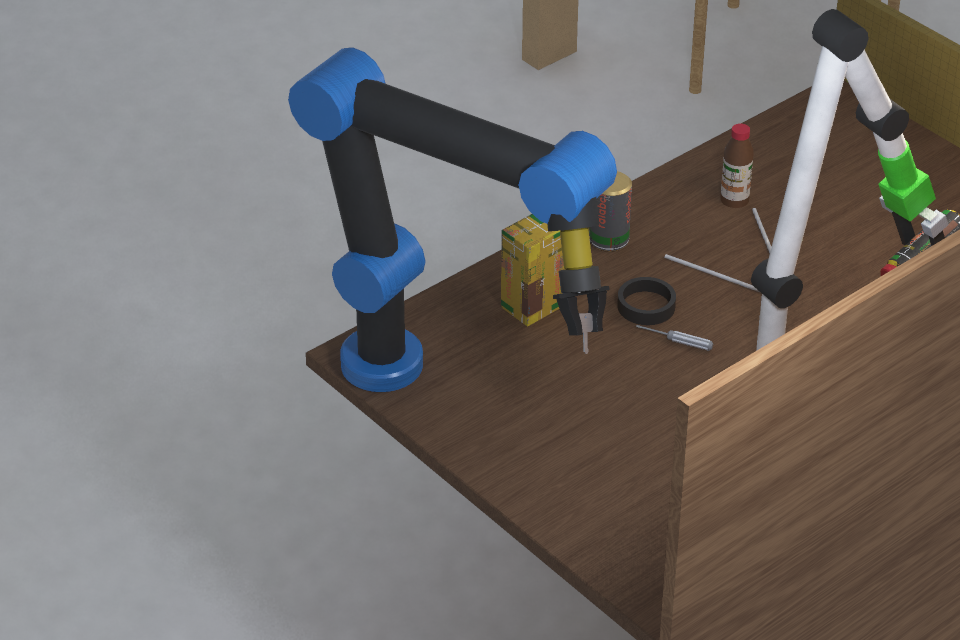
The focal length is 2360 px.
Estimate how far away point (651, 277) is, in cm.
377.0
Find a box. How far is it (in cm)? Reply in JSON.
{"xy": [530, 269], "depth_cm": 364.2}
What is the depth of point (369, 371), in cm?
357.8
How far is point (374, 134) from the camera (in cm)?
334.3
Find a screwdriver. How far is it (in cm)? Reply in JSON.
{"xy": [684, 339], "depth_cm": 367.1}
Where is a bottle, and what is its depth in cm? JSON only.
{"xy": [737, 168], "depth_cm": 389.8}
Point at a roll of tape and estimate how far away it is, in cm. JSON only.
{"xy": [646, 314], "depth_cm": 370.3}
